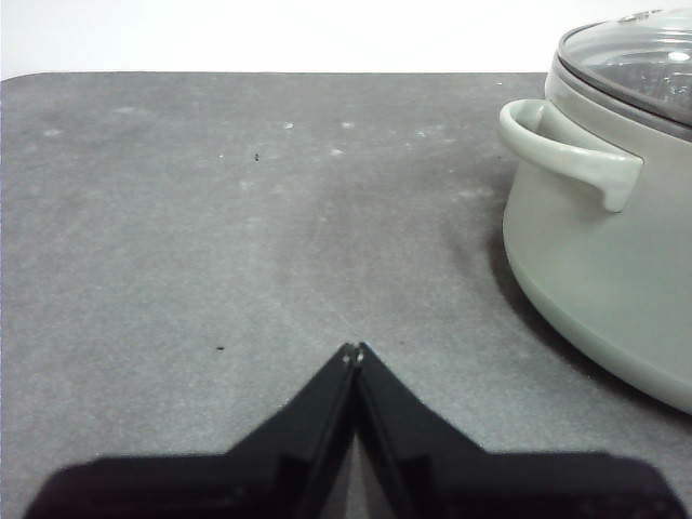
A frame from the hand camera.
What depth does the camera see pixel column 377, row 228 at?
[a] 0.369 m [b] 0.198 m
a
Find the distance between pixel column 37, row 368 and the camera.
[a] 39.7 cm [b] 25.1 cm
b
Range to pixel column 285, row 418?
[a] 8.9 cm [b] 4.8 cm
a
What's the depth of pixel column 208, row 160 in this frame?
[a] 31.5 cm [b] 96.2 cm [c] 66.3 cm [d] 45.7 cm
d
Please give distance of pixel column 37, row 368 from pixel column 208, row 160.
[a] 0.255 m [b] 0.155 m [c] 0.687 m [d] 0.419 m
a
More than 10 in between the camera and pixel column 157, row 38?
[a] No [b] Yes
b
